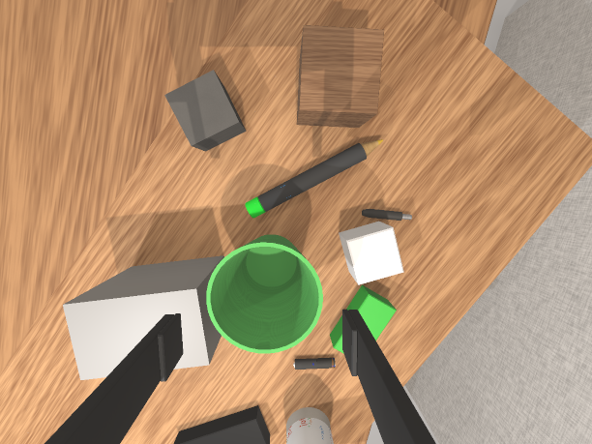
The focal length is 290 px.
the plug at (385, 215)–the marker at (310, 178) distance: 3.3 inches.
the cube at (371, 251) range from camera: 10.5 inches.
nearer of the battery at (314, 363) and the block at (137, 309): The block.
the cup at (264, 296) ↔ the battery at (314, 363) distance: 3.9 inches.
